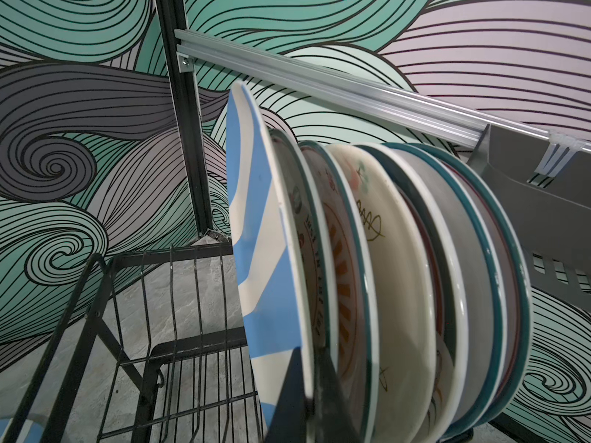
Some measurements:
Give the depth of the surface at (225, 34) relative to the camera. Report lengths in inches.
around 15.4 inches
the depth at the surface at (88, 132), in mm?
around 401 millimetres
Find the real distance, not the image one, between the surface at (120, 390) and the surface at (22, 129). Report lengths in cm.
around 35.9 centimetres
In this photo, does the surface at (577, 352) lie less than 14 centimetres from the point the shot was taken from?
no
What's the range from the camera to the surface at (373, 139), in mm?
around 333 millimetres
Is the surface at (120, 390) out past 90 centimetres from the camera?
no
